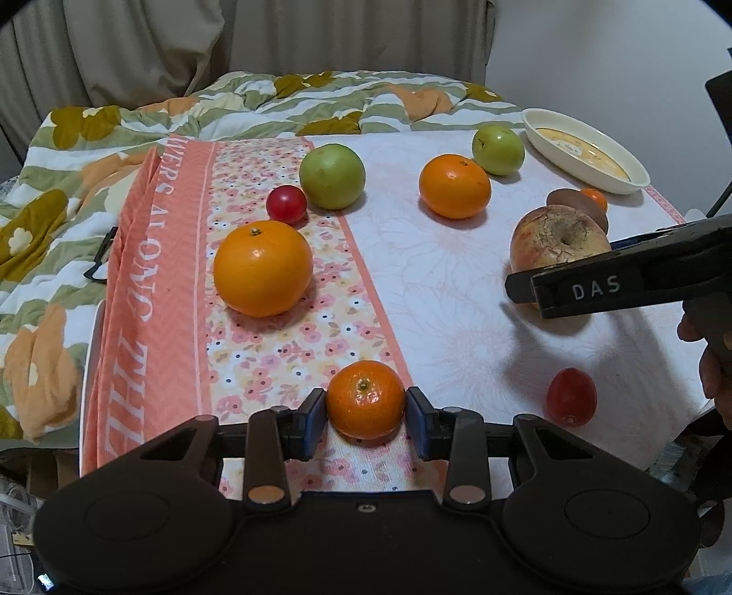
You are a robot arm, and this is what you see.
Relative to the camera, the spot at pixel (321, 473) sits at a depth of 6 inches.
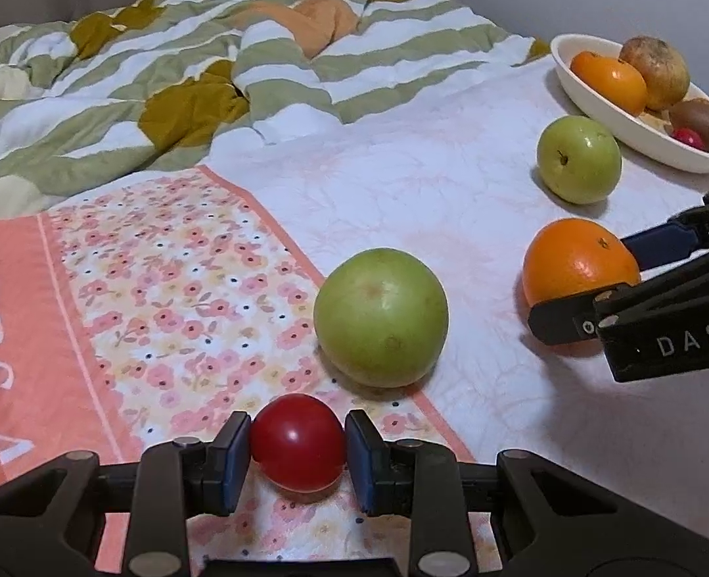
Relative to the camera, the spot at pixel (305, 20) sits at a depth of 31 inches.
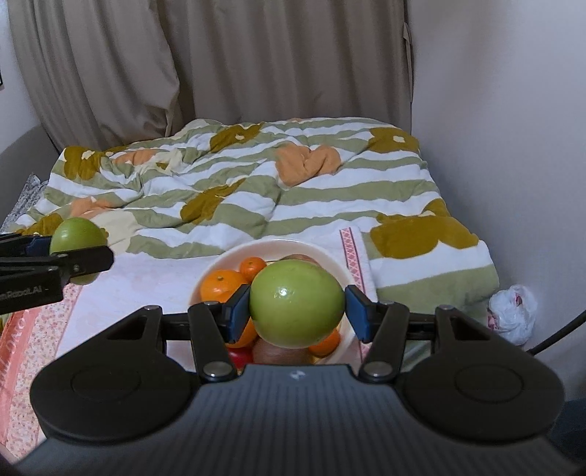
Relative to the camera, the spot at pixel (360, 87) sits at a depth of 49 inches.
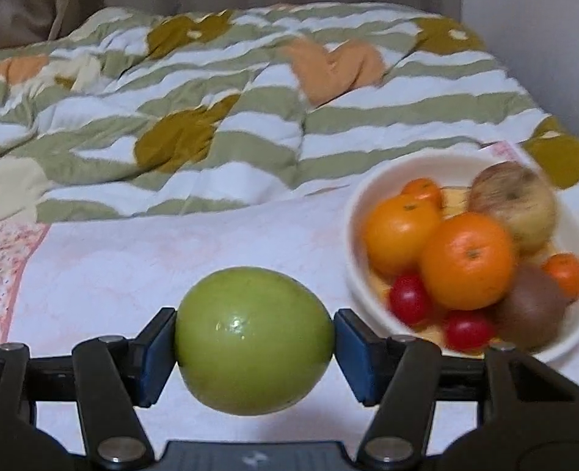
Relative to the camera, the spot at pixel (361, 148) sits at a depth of 29 inches.
